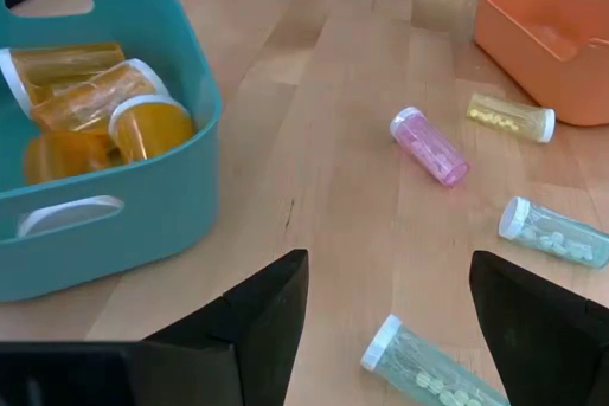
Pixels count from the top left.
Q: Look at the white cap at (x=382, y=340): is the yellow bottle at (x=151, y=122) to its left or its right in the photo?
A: left
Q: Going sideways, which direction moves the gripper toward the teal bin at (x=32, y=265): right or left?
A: left
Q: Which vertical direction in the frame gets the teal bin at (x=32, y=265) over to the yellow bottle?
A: up
